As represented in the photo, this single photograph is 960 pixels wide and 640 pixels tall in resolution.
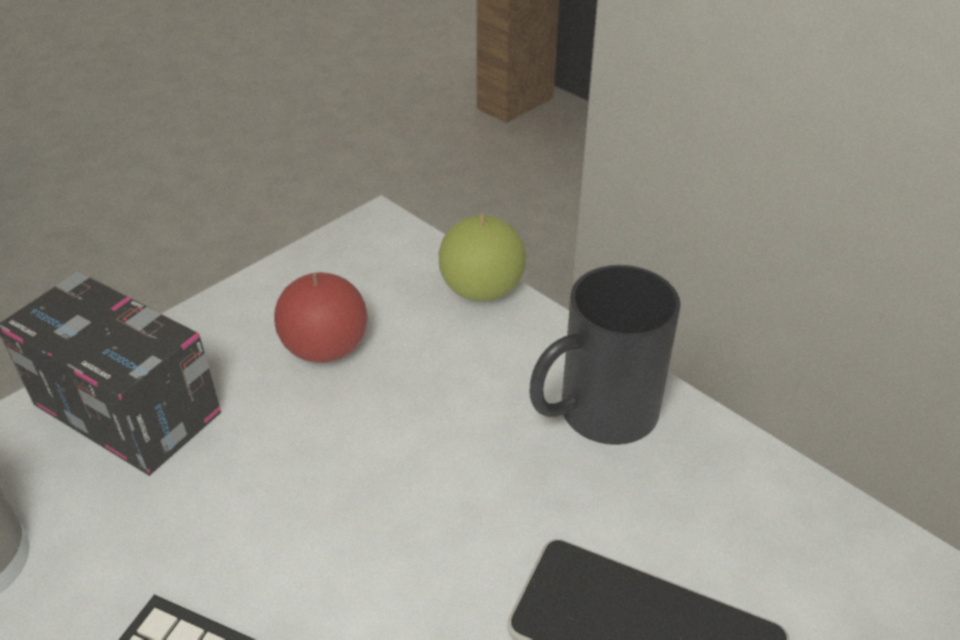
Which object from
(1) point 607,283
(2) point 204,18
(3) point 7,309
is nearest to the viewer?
(1) point 607,283

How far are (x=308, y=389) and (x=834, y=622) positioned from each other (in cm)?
39.4

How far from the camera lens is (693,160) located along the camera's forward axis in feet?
3.371

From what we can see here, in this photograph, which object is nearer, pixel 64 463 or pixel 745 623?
pixel 745 623

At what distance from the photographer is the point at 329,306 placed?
0.684m

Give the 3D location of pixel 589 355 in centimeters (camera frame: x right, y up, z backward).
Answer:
(7.3, -2.4, -61.6)

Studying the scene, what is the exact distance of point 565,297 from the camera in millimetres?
2188

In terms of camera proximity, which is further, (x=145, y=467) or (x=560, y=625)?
(x=145, y=467)

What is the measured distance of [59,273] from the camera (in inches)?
88.75

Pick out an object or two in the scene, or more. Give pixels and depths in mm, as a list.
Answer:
- mug (610, 362): 610 mm

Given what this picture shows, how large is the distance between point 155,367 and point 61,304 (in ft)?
0.335

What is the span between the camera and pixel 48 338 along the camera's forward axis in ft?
2.056

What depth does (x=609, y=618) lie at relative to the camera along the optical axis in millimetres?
554

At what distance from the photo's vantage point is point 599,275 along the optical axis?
0.645m

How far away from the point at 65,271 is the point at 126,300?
5.832 feet

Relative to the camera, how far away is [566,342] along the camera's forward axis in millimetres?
609

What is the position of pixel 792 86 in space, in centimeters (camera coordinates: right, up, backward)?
(30.1, 22.5, -89.6)

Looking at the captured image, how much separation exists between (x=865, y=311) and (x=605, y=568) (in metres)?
0.525
